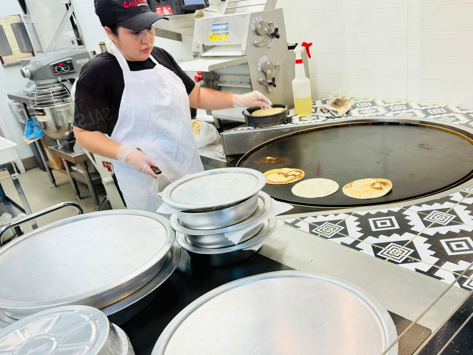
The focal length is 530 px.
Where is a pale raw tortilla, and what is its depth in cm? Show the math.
Location: (315, 188)
Edges: (291, 190), (337, 186)
Size in pixels = sqrt((337 - 291)^2 + (190 - 186)^2) = 46 px
Physical size ≈ 15.1 cm
Depth = focal length * physical size / size in pixels = 530 * 15.1 / 46 = 174.0 cm
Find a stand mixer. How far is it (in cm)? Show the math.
Location: (54, 90)
Edges: (55, 52), (59, 147)
Size in pixels = sqrt((59 - 55)^2 + (147 - 52)^2) = 95 px
Physical size ≈ 60.9 cm
Depth = focal length * physical size / size in pixels = 530 * 60.9 / 95 = 339.8 cm
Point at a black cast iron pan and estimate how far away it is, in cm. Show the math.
Location: (265, 118)
Edges: (244, 119), (287, 115)
Size in pixels = sqrt((287 - 244)^2 + (119 - 115)^2) = 43 px
Physical size ≈ 18.1 cm
Depth = focal length * physical size / size in pixels = 530 * 18.1 / 43 = 223.1 cm
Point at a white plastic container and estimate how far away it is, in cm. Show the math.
Location: (301, 82)
Edges: (300, 43), (302, 115)
Size in pixels = sqrt((302 - 300)^2 + (115 - 43)^2) = 72 px
Physical size ≈ 31.9 cm
Depth = focal length * physical size / size in pixels = 530 * 31.9 / 72 = 234.8 cm
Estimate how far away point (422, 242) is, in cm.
133.2
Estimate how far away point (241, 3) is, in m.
2.478
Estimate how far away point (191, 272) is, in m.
1.237
